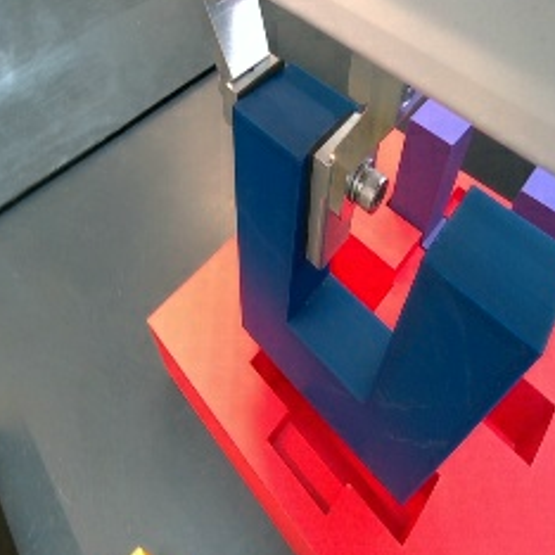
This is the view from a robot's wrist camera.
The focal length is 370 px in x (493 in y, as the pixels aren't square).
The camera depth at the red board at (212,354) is 21.7 centimeters.
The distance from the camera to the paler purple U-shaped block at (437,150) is 22.5 centimeters.
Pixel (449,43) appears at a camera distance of 6.5 centimeters.
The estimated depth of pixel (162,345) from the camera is 22.9 centimeters.
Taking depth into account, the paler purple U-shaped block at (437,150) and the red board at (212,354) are 16.3 centimeters apart.
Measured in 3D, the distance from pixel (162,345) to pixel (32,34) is 30.9 centimeters.
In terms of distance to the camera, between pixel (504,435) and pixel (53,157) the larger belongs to pixel (53,157).
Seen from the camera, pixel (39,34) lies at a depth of 36.9 centimeters.
